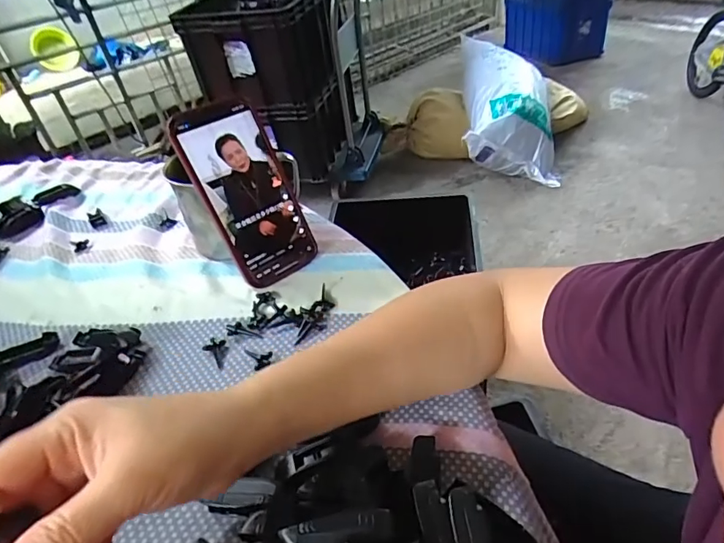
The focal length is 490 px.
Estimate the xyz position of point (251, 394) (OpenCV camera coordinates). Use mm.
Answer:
(-53, 60, 246)

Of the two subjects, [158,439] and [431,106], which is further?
[431,106]

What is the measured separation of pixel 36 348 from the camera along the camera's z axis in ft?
1.405

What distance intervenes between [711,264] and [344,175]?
1.879 metres

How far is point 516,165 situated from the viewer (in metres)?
2.024

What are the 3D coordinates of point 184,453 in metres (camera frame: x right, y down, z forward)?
(-0.075, 0.077, 0.216)

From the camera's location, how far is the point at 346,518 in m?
0.240

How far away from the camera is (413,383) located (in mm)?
311

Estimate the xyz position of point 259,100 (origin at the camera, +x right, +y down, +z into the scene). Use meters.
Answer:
(-0.381, -0.642, 1.882)

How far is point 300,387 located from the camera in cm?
25.9

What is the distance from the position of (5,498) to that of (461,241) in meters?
1.381

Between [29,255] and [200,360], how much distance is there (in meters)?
0.279

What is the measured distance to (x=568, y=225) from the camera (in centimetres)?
179.7

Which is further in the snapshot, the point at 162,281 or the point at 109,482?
the point at 162,281

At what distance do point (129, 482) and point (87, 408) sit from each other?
0.140 feet

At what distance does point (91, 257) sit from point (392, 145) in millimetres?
2027

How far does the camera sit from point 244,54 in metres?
1.730

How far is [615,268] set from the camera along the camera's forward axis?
288 millimetres

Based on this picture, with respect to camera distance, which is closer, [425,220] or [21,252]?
[21,252]

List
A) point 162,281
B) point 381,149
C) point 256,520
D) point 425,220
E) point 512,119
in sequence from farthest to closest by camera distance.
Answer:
point 381,149
point 512,119
point 425,220
point 162,281
point 256,520

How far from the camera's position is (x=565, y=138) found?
228.6cm

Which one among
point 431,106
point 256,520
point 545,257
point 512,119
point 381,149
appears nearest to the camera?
point 256,520

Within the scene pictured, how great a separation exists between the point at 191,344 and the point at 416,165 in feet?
6.589
